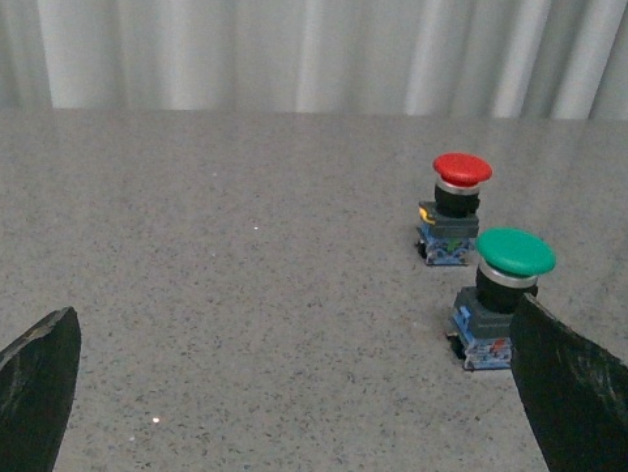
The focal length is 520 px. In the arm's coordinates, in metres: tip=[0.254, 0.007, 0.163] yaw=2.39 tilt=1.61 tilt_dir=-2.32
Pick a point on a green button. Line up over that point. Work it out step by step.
Green button: pixel (500, 293)
Spot straight below the gripper: below the image
Offset right in the image ≈ 0.131 m
Offset up in the image ≈ 0.138 m
Image right, in the arm's axes = (cos(yaw), sin(yaw)) = (cos(2.39), sin(2.39)) = (-0.731, 0.683)
Image up, in the arm's axes = (-sin(yaw), cos(yaw)) = (-0.683, -0.731)
Move = offset right * image right + offset up * image up = 0.131 * (-0.731, 0.683) + 0.138 * (-0.683, -0.731) = (-0.190, -0.011) m
New position = tip + move = (0.254, 0.007) + (-0.190, -0.011) = (0.064, -0.004) m
Distance to move = sqrt((-0.190)^2 + (-0.011)^2) = 0.190 m
Lined up before the move (within 0.02 m)? 0.190 >= 0.02, so no
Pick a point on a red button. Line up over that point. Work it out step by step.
Red button: pixel (453, 207)
Spot straight below the gripper: below the image
Offset right in the image ≈ 0.142 m
Offset up in the image ≈ 0.239 m
Image right, in the arm's axes = (cos(yaw), sin(yaw)) = (cos(2.39), sin(2.39)) = (-0.731, 0.683)
Image up, in the arm's axes = (-sin(yaw), cos(yaw)) = (-0.683, -0.731)
Move = offset right * image right + offset up * image up = 0.142 * (-0.731, 0.683) + 0.239 * (-0.683, -0.731) = (-0.267, -0.078) m
New position = tip + move = (0.254, 0.007) + (-0.267, -0.078) = (-0.013, -0.071) m
Distance to move = sqrt((-0.267)^2 + (-0.078)^2) = 0.278 m
Lined up before the move (within 0.02 m)? 0.278 >= 0.02, so no
